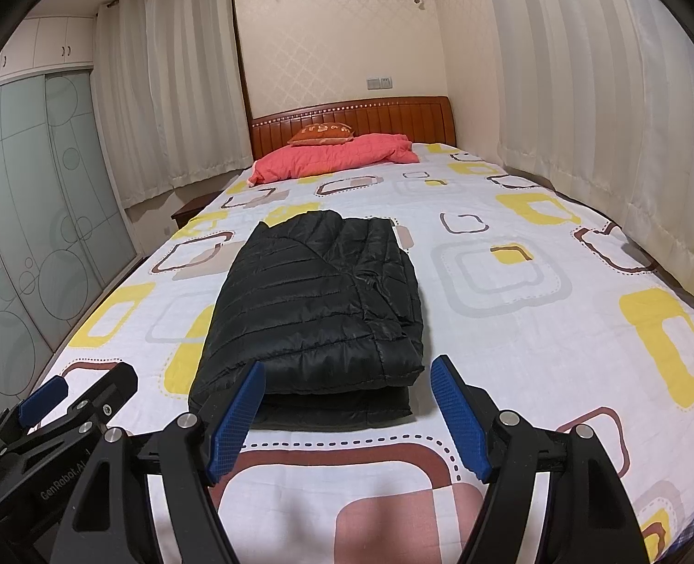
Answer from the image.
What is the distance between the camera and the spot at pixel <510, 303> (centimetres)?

Roughly 38.2 centimetres

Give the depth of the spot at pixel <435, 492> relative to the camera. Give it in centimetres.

Roughly 18.6 centimetres

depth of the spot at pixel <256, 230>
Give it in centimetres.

Roughly 56.2 centimetres

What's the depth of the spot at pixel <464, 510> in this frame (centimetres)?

Roughly 16.3 centimetres

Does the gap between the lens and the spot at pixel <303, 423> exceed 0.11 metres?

Yes

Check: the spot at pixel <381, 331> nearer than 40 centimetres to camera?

Yes

